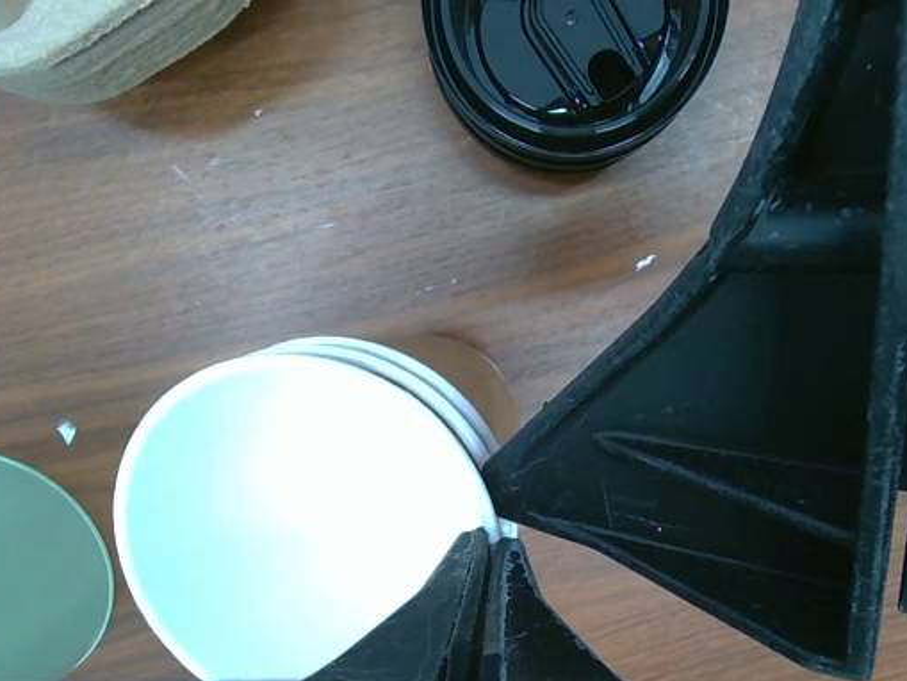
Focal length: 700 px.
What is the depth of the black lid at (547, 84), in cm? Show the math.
True span ≈ 8.0 cm
Edge pixels: (441, 84), (697, 84)
Apparent span = 697 − 441 = 256 px
Depth = focal length × true span / apparent span = 700 × 8.0 / 256 = 21.9 cm
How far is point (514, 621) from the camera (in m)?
0.095
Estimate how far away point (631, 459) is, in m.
0.118
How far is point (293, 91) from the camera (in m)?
0.245
